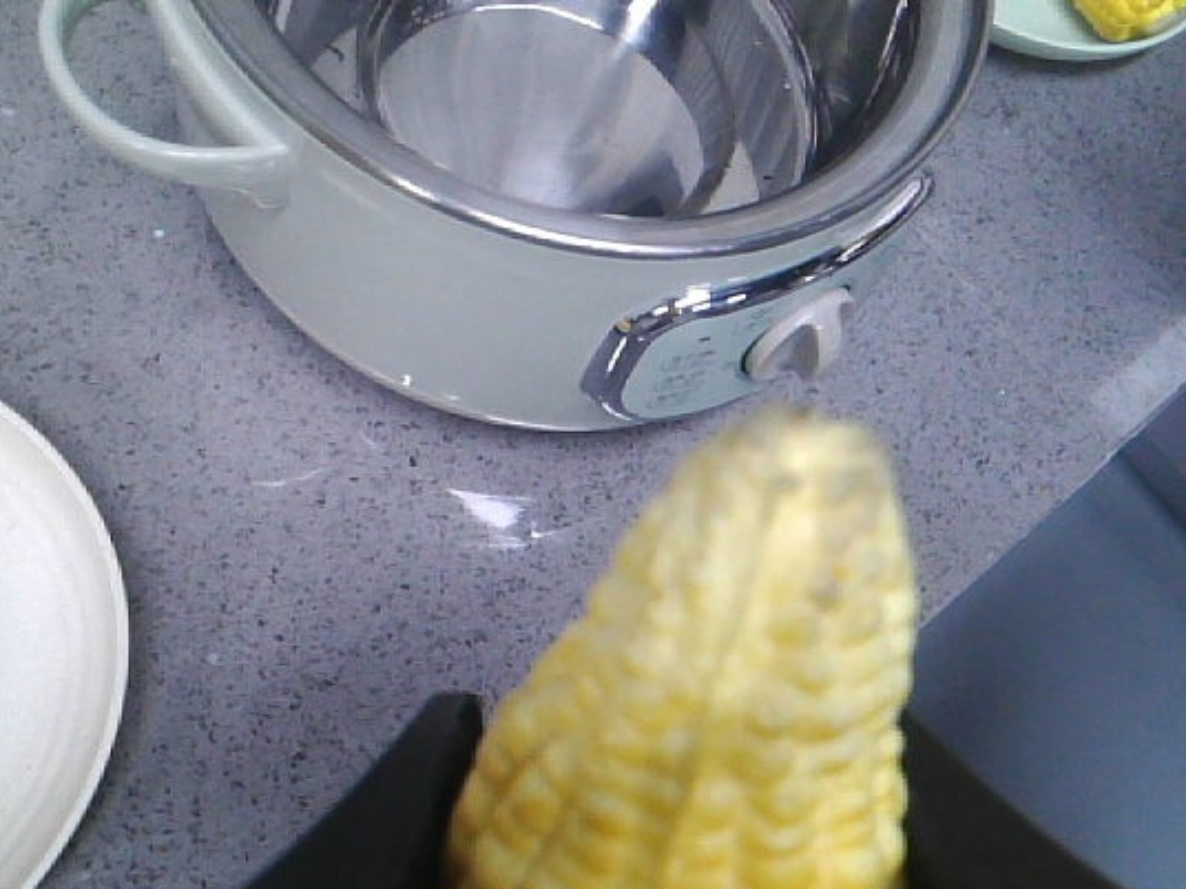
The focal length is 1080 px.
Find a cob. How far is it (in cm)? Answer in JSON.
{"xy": [671, 867], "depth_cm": 8.2}
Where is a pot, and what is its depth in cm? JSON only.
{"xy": [569, 215], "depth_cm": 27.0}
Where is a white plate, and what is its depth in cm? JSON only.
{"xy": [47, 618], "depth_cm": 31.9}
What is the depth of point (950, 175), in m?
0.481
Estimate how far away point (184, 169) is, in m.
0.265
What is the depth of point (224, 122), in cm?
27.3
